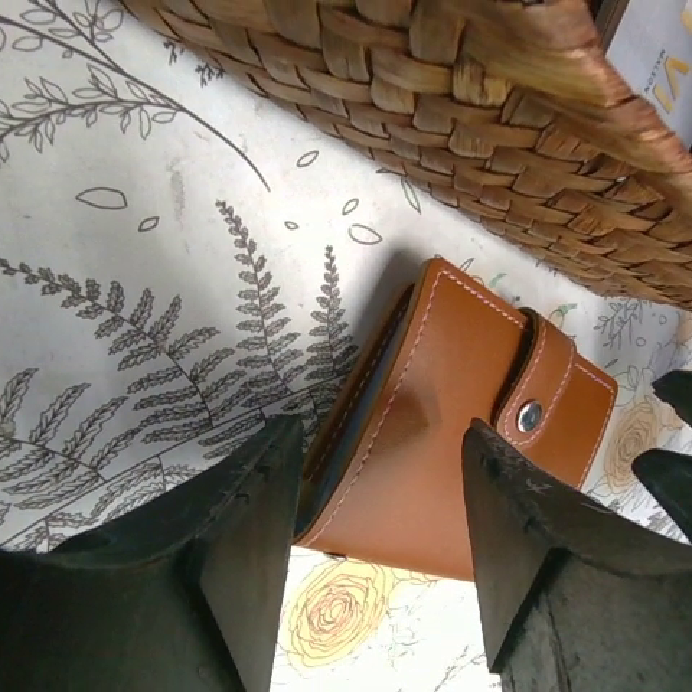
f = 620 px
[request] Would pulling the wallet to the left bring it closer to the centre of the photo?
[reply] Yes
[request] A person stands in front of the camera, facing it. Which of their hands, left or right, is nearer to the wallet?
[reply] Left
